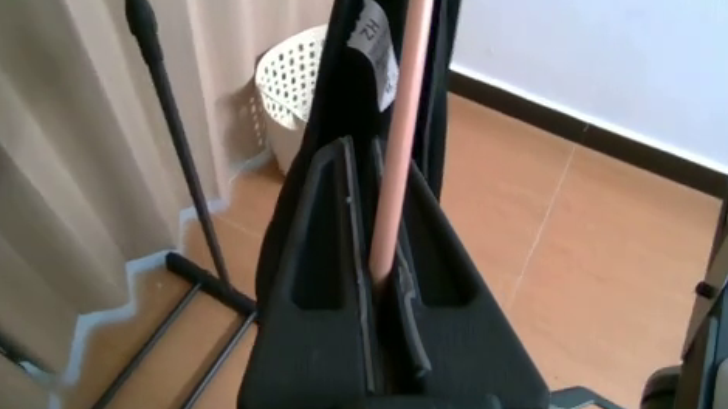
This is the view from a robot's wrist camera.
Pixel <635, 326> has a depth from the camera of 4.3 ft.
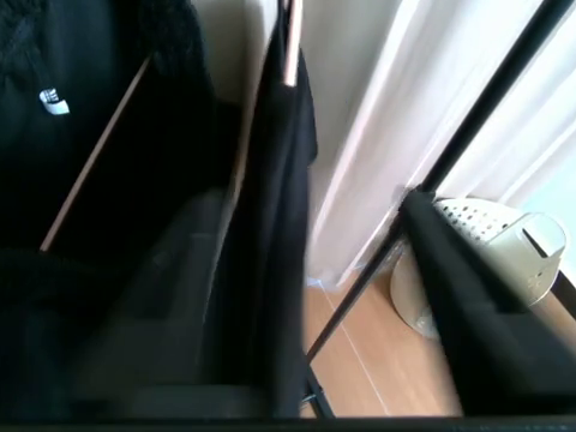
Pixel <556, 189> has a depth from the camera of 4.5 ft.
